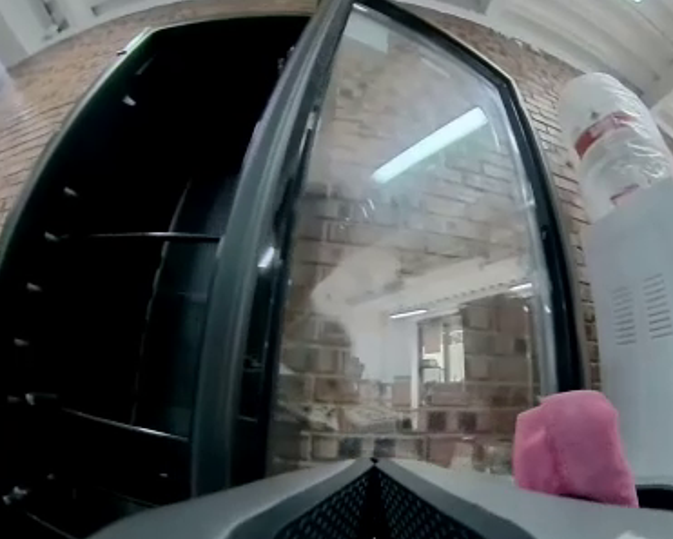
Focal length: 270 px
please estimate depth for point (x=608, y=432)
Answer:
approx. 0.098 m
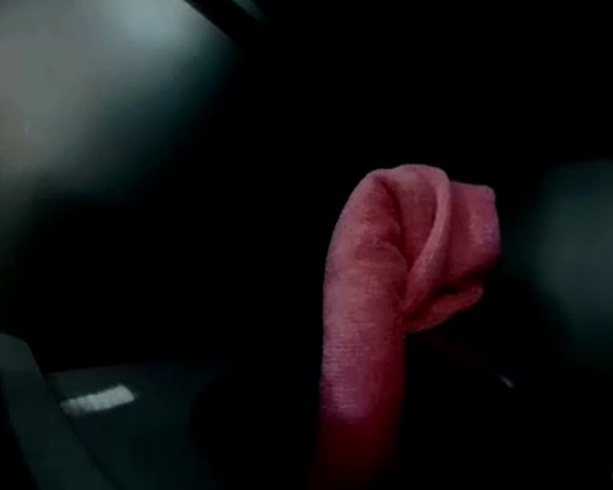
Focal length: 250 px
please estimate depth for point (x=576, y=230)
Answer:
approx. 0.099 m
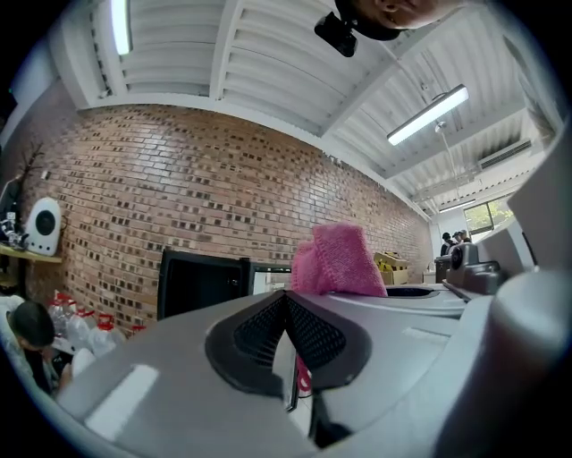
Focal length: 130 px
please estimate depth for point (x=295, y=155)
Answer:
approx. 1.354 m
